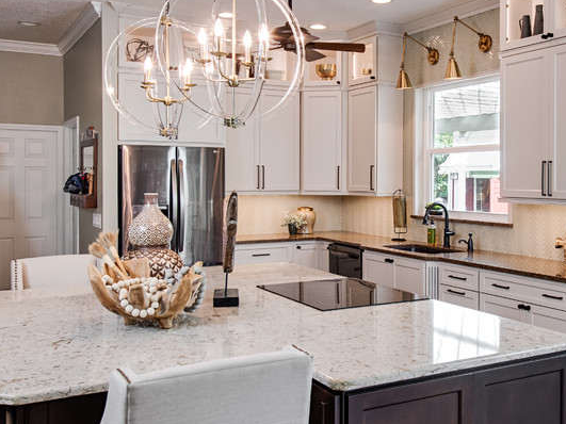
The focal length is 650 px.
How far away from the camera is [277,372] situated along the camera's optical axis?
1625mm

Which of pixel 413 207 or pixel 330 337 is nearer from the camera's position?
pixel 330 337

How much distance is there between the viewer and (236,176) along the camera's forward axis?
242 inches

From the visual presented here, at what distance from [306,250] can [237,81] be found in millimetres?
4045

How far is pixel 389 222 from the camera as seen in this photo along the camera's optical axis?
6.07 metres

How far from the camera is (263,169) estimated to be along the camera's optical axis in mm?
6222

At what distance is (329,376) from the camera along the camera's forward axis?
177 cm

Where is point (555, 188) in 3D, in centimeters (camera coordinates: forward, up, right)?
(390, 15, 171)

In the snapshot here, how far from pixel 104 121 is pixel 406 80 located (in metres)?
2.43

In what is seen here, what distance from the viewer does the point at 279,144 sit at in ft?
20.6

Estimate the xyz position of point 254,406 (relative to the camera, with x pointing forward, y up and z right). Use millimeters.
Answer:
(1625, -474, -66)

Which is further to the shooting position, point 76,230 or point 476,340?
point 76,230

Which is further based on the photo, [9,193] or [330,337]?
[9,193]

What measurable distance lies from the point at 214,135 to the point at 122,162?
2.72ft

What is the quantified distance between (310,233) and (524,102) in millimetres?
3010

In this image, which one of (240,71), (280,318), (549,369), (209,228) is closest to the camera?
(549,369)

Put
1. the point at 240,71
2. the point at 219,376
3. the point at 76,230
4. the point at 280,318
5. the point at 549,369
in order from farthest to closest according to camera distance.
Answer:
the point at 76,230, the point at 240,71, the point at 280,318, the point at 549,369, the point at 219,376

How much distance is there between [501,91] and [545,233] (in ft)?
3.43

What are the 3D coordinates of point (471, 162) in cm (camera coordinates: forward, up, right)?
(518, 41, 155)

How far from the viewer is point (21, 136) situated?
23.1 ft

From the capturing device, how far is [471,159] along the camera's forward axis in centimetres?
518

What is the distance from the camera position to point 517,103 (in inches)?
163

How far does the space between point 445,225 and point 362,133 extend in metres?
1.23
